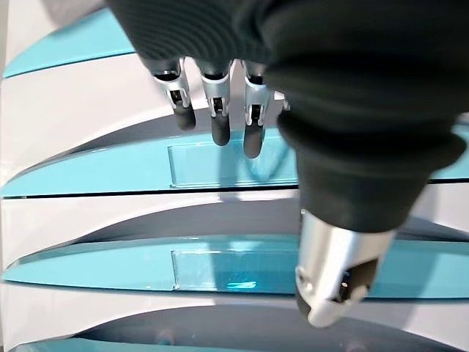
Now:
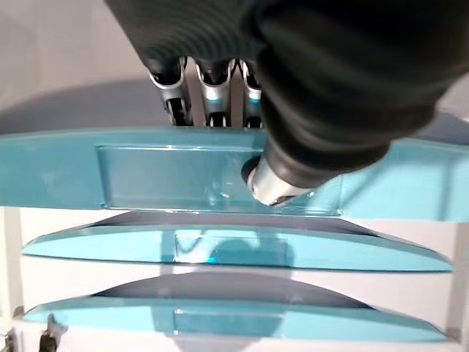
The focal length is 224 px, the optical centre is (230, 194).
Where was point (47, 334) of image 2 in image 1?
out of view
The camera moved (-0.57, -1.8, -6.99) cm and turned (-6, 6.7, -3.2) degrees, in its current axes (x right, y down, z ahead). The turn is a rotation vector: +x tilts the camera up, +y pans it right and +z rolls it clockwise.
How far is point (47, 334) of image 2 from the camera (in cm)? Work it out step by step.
Match in image 1: out of view, so can't triangulate
Estimated depth: about 22.0 cm
